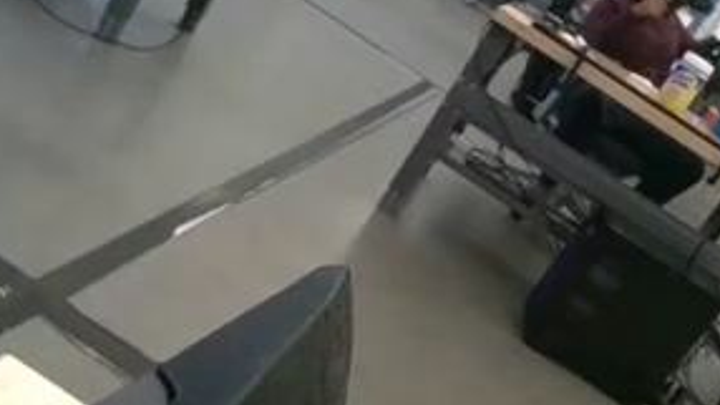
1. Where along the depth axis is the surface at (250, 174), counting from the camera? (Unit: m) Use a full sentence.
The surface at (250, 174) has a depth from the camera of 2.67m.
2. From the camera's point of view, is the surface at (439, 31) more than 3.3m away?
Yes.
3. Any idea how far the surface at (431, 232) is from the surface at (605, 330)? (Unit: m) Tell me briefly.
Straight-line distance, the surface at (431, 232) to the surface at (605, 330): 0.71m.
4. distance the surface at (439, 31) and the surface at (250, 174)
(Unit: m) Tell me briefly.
Straight-line distance, the surface at (439, 31) to the surface at (250, 174): 2.24m.
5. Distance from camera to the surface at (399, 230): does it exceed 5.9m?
No.
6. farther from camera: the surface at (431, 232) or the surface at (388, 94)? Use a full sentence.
Of the surface at (431, 232) and the surface at (388, 94), the one sitting further away is the surface at (388, 94).
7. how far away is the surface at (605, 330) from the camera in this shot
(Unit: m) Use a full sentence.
The surface at (605, 330) has a depth from the camera of 2.59m.
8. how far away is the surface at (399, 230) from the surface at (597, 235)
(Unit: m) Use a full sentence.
The straight-line distance between the surface at (597, 235) and the surface at (399, 230) is 0.68m.
